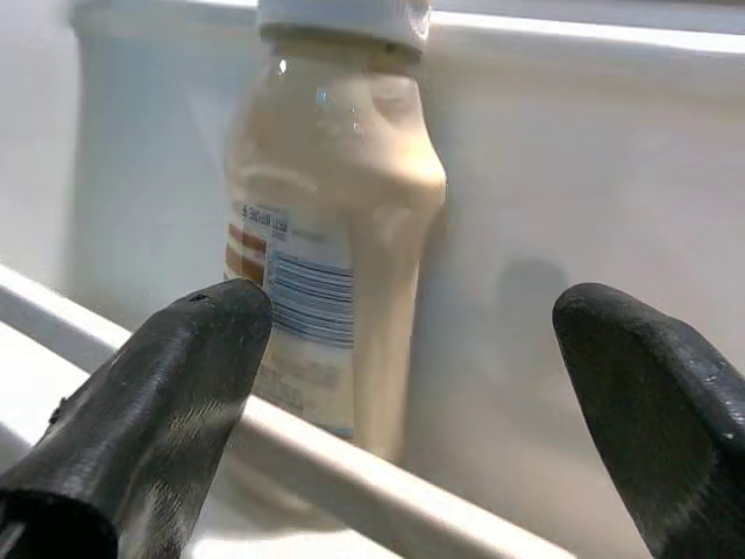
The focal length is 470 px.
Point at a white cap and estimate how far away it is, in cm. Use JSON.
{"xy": [399, 22], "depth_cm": 9.5}
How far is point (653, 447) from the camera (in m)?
0.069
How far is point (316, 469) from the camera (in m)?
0.089
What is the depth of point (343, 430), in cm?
11.1
